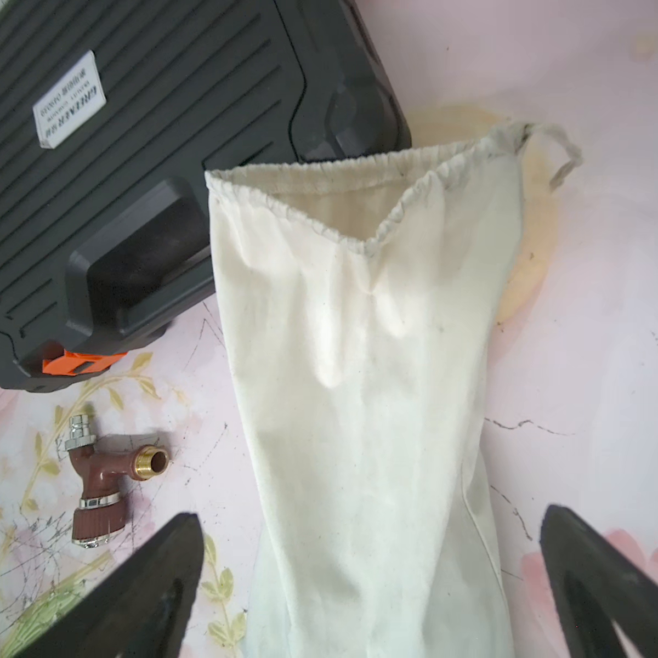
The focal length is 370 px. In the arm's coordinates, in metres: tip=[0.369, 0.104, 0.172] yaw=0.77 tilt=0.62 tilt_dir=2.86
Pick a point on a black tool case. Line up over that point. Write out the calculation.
Black tool case: pixel (236, 83)
Spot straight below the gripper: (430, 448)
Offset right in the image ≈ -0.111 m
Offset up in the image ≈ 0.186 m
Image right, in the arm's axes = (cos(yaw), sin(yaw)) = (cos(0.77), sin(0.77)) = (0.718, 0.696)
Image up, in the arm's axes = (-sin(yaw), cos(yaw)) = (-0.696, 0.718)
Move = offset right × image right + offset up × image up = -0.111 × (0.718, 0.696) + 0.186 × (-0.696, 0.718) = (-0.209, 0.056) m
Goal = tip + move = (0.369, 0.104) + (-0.209, 0.056) = (0.160, 0.160) m
Length of the move = √((-0.209)² + 0.056²) = 0.216 m
Lined up before the move (within 0.02 m)? 0.216 ≥ 0.02, so no
